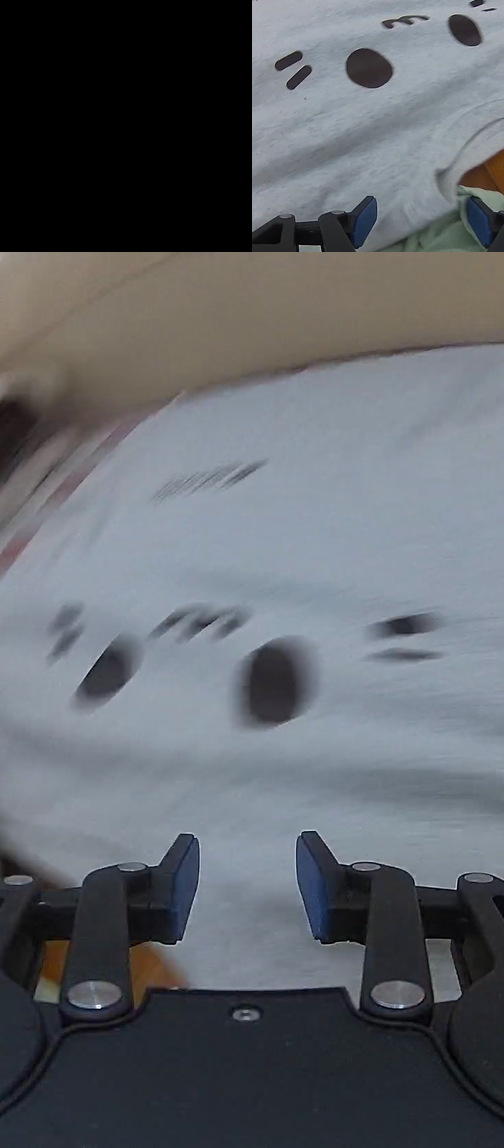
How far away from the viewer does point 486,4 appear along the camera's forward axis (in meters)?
0.279

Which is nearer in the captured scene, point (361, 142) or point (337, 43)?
point (361, 142)

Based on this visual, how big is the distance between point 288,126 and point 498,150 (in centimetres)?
17.9

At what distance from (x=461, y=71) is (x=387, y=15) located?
10.6cm

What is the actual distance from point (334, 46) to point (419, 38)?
8.6 cm

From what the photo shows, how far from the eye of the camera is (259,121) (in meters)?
0.188

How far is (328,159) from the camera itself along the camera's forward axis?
0.175 metres

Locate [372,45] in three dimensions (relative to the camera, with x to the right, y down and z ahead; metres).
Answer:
(-0.007, -0.079, 0.227)

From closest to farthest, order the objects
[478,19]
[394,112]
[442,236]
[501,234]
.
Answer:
[501,234] → [442,236] → [394,112] → [478,19]

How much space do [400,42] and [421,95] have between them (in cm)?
6.6

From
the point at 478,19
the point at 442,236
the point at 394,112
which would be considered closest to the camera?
the point at 442,236

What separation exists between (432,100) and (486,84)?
0.063m

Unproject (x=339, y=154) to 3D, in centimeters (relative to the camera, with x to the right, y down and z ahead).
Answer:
(-3.0, 2.1, 17.7)

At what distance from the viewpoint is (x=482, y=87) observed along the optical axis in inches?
8.40

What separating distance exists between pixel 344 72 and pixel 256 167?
0.362 ft

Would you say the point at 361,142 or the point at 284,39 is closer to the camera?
the point at 361,142

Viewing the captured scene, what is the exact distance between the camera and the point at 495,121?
0.201m

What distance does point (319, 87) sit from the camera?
0.204m

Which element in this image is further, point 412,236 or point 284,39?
point 284,39

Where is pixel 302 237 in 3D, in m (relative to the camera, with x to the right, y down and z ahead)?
(-0.034, 0.046, 0.090)

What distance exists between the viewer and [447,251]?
0.490 ft

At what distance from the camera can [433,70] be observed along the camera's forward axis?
8.51 inches

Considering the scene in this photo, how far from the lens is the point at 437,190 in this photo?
0.547ft
